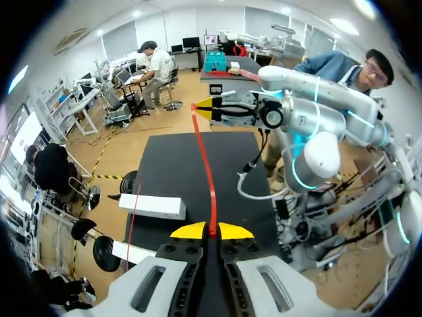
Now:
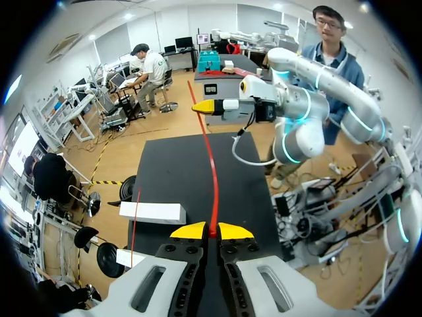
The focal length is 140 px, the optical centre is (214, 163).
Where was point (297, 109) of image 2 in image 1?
moved
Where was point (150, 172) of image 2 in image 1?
[152, 166]
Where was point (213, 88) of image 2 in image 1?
[218, 88]
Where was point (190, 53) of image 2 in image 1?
[197, 53]
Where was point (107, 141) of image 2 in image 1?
[110, 136]
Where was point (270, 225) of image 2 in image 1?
[270, 225]
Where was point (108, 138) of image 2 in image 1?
[111, 133]
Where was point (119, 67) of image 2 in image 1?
[126, 63]
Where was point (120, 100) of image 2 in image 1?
[126, 96]
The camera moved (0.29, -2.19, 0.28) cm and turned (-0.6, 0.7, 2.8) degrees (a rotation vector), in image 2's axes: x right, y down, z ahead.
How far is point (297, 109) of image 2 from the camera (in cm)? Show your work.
Same point in image 1: it moved, so can't triangulate
Estimated depth ≈ 28.8 cm
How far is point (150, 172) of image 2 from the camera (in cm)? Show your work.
Same point in image 1: (152, 166)
Lens distortion: too large to triangulate
Estimated depth ≈ 71.5 cm
